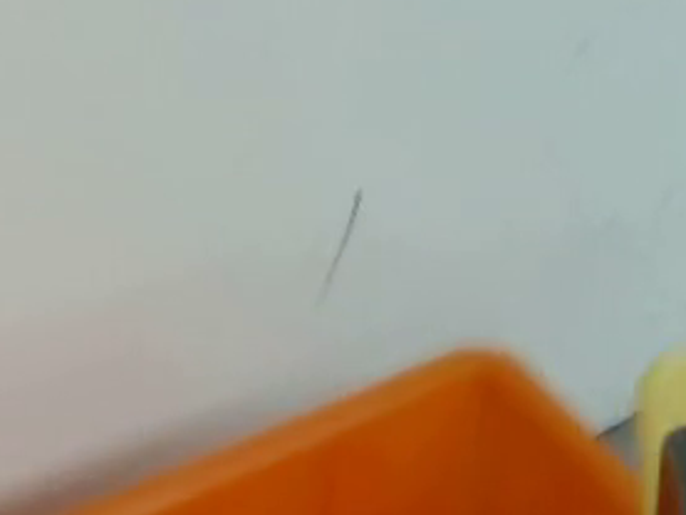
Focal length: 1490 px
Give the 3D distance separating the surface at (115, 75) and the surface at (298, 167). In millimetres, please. I get 56 millimetres.
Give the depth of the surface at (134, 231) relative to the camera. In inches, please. 12.1 inches or so.
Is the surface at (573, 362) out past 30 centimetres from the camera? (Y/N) Y.
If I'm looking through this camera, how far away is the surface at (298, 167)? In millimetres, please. That's 325 millimetres.
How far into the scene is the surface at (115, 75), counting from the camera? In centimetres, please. Approximately 28.3 centimetres.
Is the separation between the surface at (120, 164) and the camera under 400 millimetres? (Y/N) Y.
